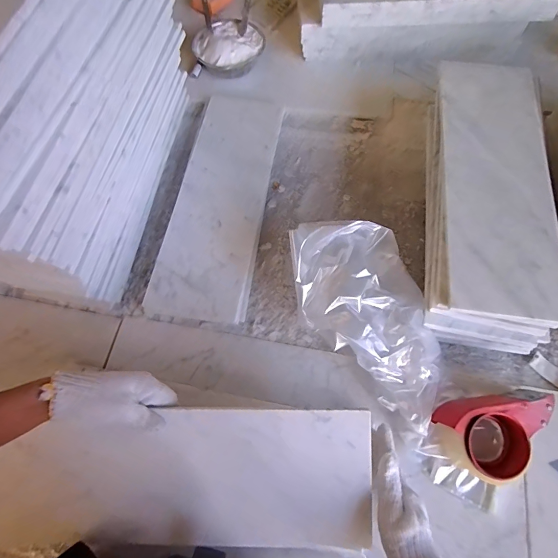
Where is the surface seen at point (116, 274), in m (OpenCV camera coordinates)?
(-0.263, -0.007, 0.583)

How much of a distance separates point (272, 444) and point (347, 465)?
0.285ft

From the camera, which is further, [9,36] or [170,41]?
[170,41]

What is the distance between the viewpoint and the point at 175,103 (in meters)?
0.699

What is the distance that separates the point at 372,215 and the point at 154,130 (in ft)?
1.365

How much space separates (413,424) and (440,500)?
0.347 feet

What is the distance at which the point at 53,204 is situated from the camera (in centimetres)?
40.3

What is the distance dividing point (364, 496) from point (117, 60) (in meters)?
0.622

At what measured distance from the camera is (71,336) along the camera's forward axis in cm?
58.2

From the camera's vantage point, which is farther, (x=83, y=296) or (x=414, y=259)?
(x=414, y=259)

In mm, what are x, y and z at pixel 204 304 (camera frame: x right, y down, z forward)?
(-117, 40, 566)

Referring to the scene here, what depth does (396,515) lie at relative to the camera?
0.380m

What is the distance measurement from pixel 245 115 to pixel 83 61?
0.350 metres

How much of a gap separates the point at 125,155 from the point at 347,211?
0.384 m

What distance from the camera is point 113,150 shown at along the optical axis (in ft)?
1.674

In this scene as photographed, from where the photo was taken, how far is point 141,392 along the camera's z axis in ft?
1.362

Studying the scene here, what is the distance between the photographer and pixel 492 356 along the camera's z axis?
558 millimetres

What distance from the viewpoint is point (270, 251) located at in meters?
0.636

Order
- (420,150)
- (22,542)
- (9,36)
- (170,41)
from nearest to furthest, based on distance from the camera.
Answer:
(9,36)
(22,542)
(170,41)
(420,150)

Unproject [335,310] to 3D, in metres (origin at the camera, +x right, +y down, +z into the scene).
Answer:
(0.075, 0.042, 0.479)

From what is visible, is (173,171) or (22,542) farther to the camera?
(173,171)

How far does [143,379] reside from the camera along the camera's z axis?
419mm

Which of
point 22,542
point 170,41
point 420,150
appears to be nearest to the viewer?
point 22,542
